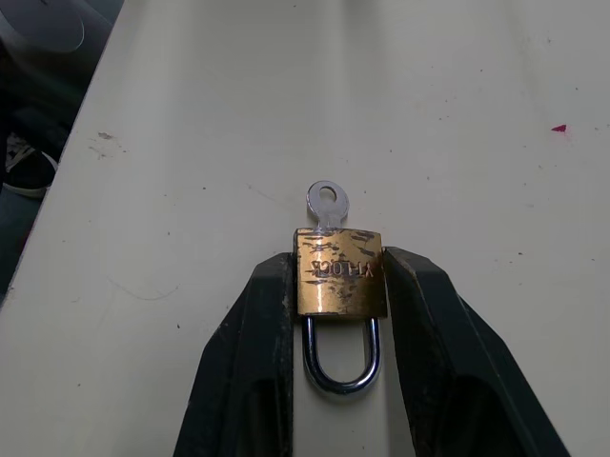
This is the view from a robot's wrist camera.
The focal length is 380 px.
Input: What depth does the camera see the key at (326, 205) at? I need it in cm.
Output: About 11.1 centimeters from the camera.
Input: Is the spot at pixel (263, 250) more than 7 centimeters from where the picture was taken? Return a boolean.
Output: True
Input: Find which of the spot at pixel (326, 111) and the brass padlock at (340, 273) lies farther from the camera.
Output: The spot at pixel (326, 111) sits farther back.
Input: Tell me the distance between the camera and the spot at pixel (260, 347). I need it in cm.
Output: The camera is 6.5 centimeters from the spot at pixel (260, 347).
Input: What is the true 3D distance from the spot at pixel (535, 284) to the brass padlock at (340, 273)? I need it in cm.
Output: approx 6.5 centimeters
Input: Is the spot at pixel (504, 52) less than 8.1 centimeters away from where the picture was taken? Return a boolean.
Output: False
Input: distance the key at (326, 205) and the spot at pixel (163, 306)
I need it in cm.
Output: About 5.3 centimeters, straight-line.
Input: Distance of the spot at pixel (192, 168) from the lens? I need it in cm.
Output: Around 11.5 centimeters.
